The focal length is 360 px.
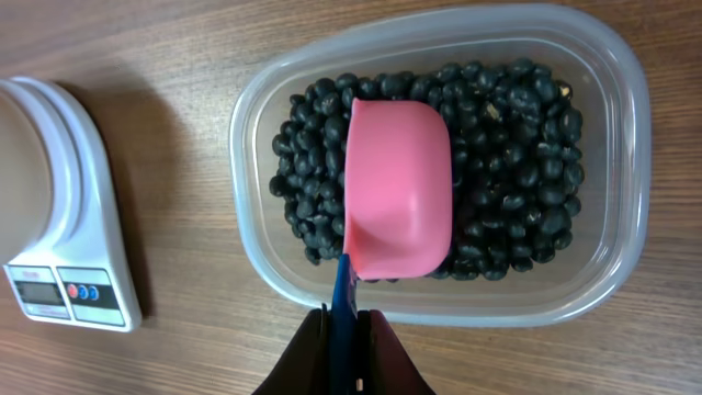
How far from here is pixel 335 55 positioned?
0.15m

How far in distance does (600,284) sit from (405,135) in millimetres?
86

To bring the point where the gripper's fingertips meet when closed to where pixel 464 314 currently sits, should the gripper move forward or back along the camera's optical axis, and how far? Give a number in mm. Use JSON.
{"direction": "forward", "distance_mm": 48}

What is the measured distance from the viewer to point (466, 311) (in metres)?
0.14

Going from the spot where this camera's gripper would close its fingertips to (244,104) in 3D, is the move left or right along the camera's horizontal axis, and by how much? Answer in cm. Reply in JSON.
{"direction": "left", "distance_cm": 4.6}

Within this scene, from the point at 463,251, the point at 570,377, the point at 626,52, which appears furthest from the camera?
the point at 570,377

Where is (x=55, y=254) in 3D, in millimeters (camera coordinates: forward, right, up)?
(307, -254, -50)

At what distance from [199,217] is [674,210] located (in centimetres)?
29.3

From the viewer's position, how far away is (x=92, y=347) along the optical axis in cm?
35.1

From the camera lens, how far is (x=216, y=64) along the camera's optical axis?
0.25m

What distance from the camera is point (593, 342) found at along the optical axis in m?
0.19

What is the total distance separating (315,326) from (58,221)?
11.37 inches

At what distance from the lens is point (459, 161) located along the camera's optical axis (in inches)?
5.99

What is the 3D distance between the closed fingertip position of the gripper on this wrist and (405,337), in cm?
15.3

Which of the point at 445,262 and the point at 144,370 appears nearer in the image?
the point at 445,262

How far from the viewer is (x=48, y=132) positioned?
260 millimetres

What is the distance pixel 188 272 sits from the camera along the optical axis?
288 millimetres

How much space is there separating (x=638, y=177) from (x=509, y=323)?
0.07 metres

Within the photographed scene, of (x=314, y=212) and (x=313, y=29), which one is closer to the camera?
(x=314, y=212)

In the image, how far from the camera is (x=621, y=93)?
0.368 ft

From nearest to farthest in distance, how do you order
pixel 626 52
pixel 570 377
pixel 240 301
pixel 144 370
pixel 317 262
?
pixel 626 52, pixel 317 262, pixel 570 377, pixel 240 301, pixel 144 370

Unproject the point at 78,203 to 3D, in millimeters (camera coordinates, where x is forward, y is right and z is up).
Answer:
(275, -210, -5)

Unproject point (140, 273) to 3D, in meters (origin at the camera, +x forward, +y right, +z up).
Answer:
(0.308, -0.180, -0.067)

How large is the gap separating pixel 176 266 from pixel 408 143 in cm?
24.3

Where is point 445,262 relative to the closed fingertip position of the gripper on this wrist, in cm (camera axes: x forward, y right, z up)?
(6.6, 4.5, 0.5)

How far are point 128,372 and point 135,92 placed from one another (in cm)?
26.2
